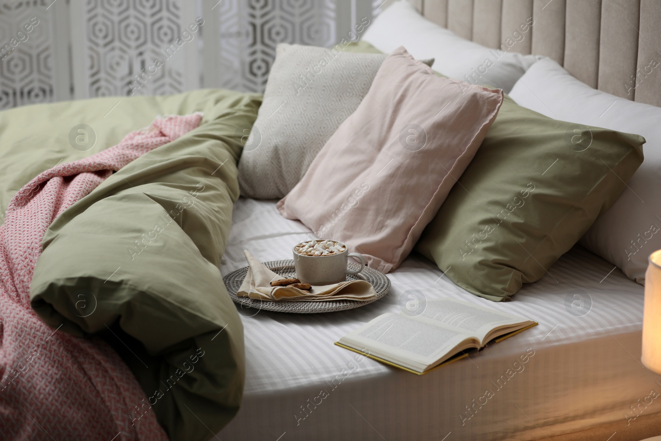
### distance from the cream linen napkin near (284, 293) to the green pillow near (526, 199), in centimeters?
Just about 53.7 centimeters.

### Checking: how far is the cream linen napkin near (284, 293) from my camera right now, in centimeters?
The depth is 173.9 centimeters.

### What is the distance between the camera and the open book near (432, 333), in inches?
Close to 64.0 inches.

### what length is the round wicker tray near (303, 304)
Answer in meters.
Approximately 0.329 meters.

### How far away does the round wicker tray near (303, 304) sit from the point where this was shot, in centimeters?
The depth is 172.7 centimeters.

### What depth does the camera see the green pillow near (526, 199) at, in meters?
The green pillow near (526, 199) sits about 1.816 meters away.

